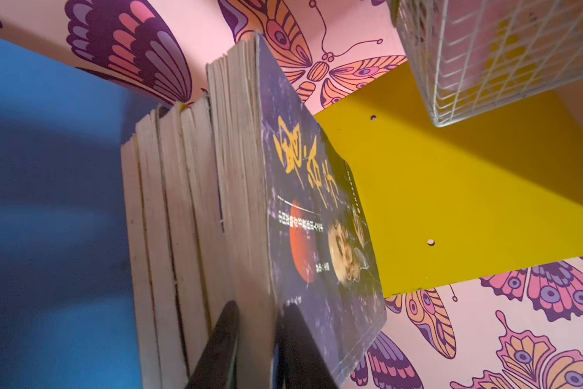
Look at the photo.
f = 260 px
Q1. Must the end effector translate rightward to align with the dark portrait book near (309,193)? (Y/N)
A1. Y

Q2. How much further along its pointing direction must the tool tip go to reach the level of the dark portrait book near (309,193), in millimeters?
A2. 51

